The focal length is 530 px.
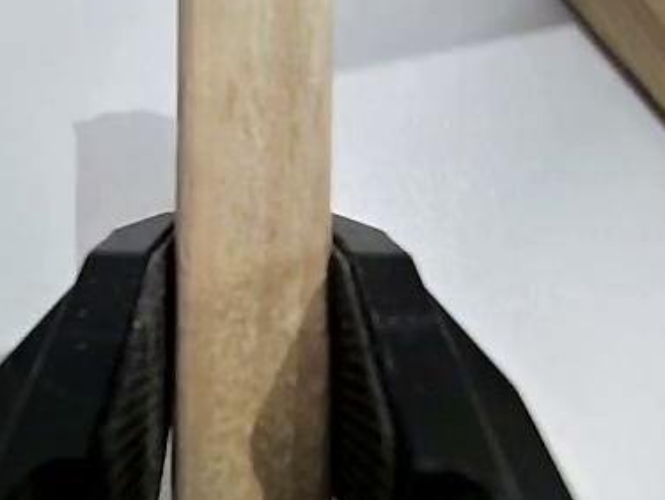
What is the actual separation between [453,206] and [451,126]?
0.024m

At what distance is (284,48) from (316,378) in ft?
0.158

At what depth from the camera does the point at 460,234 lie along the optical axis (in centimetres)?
15.6

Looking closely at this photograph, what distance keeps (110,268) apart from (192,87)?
29 millimetres

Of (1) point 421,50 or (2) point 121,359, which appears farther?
(1) point 421,50

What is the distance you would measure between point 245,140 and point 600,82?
0.473 ft

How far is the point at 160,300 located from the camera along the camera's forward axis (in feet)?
0.242

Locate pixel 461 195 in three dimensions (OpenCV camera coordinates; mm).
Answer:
(36, -16, 158)

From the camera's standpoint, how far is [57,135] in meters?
0.127

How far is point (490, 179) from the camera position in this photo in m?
0.162

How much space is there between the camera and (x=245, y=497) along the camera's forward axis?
7.4 cm

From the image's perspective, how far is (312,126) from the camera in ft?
0.259

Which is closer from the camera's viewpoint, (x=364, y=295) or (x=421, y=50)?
(x=364, y=295)

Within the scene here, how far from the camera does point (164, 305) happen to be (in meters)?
0.075

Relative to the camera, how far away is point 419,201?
15.4cm

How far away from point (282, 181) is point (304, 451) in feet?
0.123

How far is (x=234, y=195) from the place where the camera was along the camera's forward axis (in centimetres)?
7.5

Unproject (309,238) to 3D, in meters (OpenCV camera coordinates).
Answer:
(-0.003, -0.002, 0.077)

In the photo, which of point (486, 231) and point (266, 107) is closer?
point (266, 107)

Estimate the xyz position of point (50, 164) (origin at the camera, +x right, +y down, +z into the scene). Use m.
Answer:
(-0.071, -0.022, 0.126)
